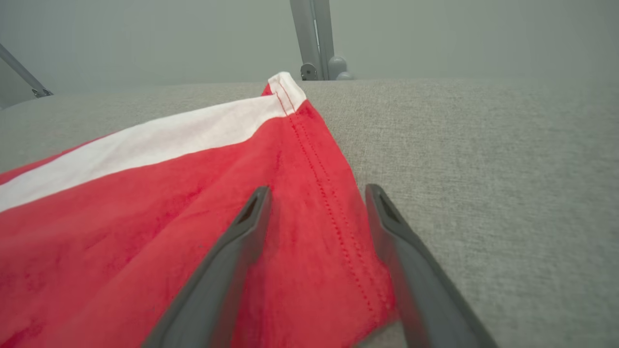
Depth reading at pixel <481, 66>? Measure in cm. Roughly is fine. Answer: I'd estimate 44 centimetres.
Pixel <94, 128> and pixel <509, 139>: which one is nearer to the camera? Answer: Pretty sure it's pixel <509, 139>.
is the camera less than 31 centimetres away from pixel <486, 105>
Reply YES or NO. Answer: YES.
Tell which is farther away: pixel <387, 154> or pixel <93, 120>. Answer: Pixel <93, 120> sits farther back.
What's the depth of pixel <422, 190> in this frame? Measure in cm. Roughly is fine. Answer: It's roughly 12 centimetres from the lens.
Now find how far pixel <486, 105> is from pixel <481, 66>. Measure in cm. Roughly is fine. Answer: About 37 centimetres.
